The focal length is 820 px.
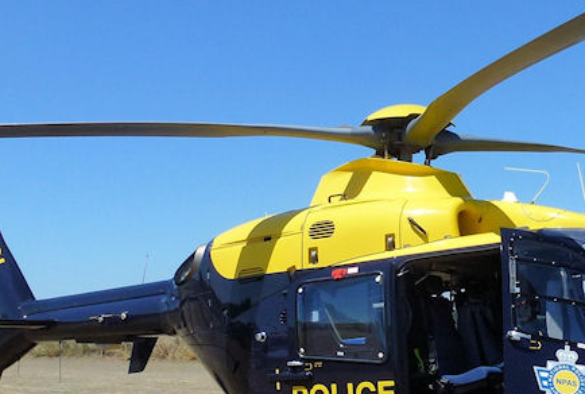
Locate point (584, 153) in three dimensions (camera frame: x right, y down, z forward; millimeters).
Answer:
(2826, -430, 7841)

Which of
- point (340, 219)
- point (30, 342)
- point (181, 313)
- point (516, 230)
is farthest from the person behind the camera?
point (30, 342)

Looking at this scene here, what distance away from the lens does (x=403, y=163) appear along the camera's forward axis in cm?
739

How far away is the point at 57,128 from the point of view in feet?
21.8

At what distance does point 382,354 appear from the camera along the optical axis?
6.64 m

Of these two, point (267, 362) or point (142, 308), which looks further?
point (142, 308)

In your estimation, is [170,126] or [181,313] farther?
[181,313]

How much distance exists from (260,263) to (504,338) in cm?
273

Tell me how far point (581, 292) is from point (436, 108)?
196 cm

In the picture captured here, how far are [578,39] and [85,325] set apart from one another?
22.3ft

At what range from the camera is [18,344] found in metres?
10.9

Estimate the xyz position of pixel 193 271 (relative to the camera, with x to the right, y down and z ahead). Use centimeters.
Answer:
(-102, 78, 866)

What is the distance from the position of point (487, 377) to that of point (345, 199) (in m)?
2.09

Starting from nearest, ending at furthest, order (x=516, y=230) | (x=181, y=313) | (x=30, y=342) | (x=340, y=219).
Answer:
1. (x=516, y=230)
2. (x=340, y=219)
3. (x=181, y=313)
4. (x=30, y=342)

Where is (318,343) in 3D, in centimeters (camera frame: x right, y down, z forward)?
(23, 128, 716)

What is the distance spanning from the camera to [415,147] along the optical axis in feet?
24.9

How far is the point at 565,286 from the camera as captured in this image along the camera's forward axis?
19.2 feet

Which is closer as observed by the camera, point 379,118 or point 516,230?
point 516,230

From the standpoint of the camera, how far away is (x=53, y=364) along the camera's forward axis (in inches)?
1237

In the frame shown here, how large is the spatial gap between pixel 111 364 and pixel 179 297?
22.8 metres

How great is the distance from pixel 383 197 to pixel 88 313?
4.20 metres

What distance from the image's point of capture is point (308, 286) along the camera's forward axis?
7363mm

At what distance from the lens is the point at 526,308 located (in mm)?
5976
